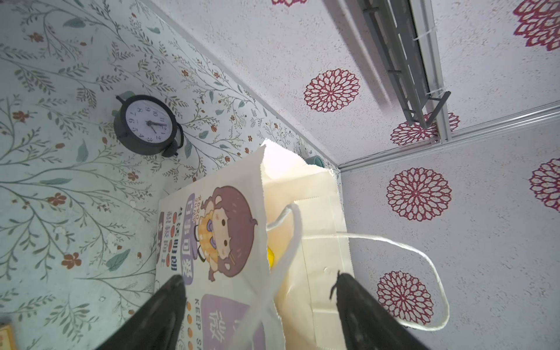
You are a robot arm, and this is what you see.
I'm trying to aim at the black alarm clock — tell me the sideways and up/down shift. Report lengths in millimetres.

192 left and 11 up

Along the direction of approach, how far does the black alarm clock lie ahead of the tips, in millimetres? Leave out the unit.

263

